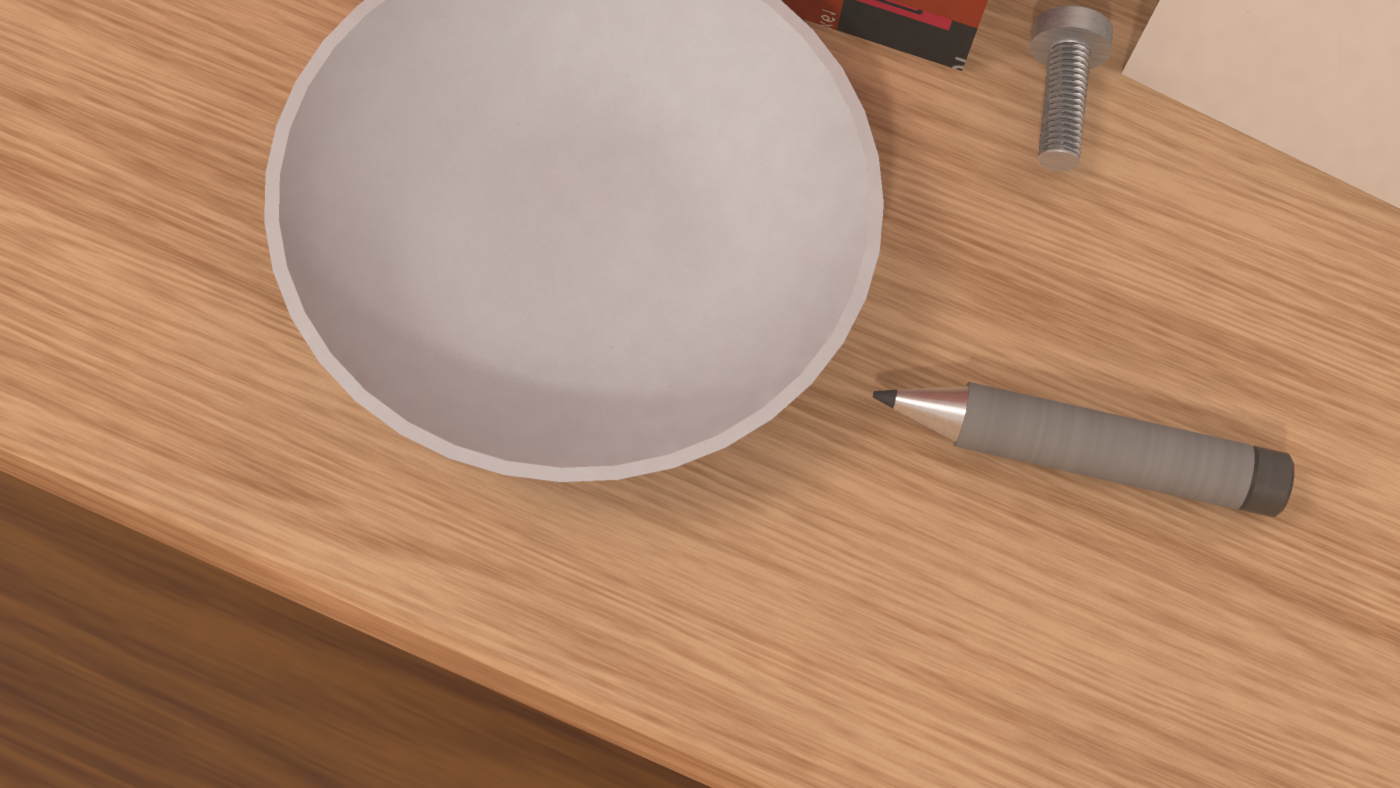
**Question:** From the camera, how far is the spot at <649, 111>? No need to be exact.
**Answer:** Approx. 43 centimeters

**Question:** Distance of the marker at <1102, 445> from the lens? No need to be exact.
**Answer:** Approx. 39 centimeters

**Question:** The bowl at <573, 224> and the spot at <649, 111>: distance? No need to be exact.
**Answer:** Approx. 3 centimeters

